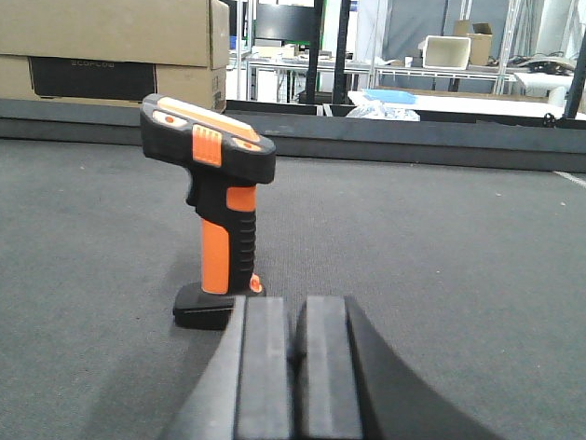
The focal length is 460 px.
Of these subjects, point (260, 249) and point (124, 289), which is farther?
point (260, 249)

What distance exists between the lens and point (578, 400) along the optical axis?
1.093ft

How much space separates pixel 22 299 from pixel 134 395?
17.1cm

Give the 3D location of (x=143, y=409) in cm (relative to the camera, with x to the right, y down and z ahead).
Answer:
(-9.7, 12.4, 30.8)

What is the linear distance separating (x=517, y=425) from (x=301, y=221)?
36.5 centimetres

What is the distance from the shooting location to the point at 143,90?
936mm

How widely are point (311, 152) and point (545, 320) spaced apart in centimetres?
59.1

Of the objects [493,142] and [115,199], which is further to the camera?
[493,142]

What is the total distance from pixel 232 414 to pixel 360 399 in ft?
0.073

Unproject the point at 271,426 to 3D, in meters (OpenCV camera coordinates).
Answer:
(-0.003, 0.033, 0.076)

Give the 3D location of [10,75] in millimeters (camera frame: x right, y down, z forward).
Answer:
(-560, -289, 917)

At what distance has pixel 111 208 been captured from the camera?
629 mm

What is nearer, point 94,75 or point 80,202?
point 80,202

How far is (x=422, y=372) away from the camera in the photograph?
1.178ft

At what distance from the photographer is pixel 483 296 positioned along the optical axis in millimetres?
461

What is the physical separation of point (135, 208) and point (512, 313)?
1.561 feet

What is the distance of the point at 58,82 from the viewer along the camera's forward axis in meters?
0.926

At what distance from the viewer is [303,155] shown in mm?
940

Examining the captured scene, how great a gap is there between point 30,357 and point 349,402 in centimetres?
34.2

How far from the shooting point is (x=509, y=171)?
0.913 meters

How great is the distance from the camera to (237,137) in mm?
334

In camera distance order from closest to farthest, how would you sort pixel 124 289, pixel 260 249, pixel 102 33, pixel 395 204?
pixel 124 289, pixel 260 249, pixel 395 204, pixel 102 33

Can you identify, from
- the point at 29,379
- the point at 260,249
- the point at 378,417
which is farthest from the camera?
the point at 260,249
